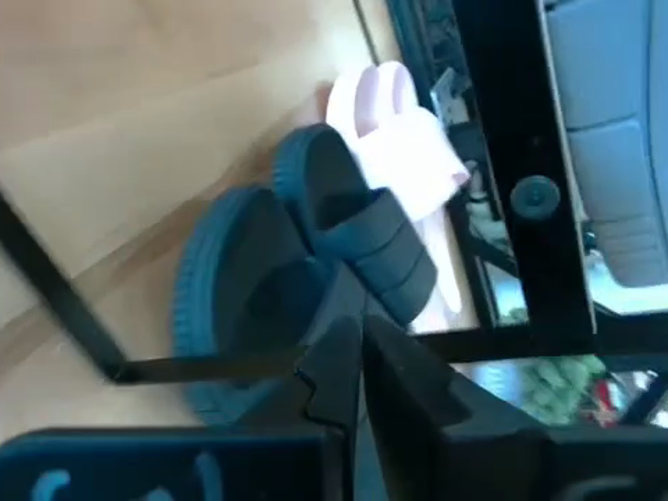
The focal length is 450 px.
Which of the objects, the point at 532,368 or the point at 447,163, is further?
the point at 532,368

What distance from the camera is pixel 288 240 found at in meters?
0.220

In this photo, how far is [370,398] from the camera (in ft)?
0.300

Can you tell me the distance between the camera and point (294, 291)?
211 mm

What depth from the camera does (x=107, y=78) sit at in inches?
6.75

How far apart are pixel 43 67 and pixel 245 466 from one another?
0.168 m

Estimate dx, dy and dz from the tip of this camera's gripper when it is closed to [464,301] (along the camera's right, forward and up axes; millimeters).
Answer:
(172, 515, -50)

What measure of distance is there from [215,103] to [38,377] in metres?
0.149

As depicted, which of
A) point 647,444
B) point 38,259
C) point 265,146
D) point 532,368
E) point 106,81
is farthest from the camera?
point 532,368

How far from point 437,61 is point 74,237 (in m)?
0.551

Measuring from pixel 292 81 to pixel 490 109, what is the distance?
227 millimetres

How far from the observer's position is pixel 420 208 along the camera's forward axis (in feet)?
1.158

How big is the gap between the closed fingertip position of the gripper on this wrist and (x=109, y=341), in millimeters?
98

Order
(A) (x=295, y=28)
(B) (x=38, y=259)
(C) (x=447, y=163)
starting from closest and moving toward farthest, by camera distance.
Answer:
(B) (x=38, y=259), (A) (x=295, y=28), (C) (x=447, y=163)

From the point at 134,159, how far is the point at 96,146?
1.6cm

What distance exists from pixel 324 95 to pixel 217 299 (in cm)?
22.1

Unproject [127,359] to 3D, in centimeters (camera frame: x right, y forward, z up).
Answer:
(-7.5, 16.0, -4.0)

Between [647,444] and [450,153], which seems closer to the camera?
[647,444]

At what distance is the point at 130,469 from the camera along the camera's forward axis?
0.034 metres

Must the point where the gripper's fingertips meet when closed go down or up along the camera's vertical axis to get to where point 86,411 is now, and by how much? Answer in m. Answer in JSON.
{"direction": "down", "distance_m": 0.033}

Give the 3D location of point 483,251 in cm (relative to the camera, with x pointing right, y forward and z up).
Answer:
(20.9, 64.0, -0.1)

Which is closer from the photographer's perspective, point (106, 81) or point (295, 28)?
point (106, 81)

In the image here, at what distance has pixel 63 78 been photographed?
0.155 metres

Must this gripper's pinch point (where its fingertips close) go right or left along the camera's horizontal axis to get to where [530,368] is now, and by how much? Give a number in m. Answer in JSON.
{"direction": "right", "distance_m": 0.228}

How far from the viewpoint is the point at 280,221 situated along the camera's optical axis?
8.48 inches

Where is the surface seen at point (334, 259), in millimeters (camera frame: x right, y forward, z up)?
(0, 237, -5)

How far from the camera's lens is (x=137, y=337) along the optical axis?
0.542 feet
